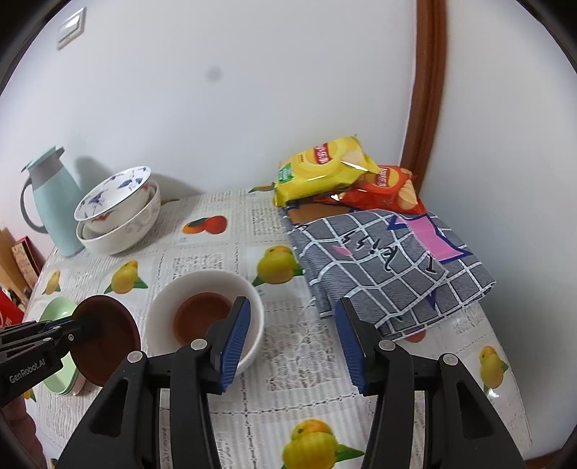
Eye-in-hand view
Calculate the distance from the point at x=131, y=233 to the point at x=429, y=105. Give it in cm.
Just about 65.5 centimetres.
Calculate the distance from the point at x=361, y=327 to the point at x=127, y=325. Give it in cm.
Just about 15.8 centimetres.
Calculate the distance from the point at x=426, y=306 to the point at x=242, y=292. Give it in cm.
Just about 21.8 centimetres.
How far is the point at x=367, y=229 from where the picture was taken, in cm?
Maybe 29.3 centimetres.
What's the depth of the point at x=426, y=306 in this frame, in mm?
Maybe 232 millimetres.
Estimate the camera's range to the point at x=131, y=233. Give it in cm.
Somewhere near 28.7 centimetres.
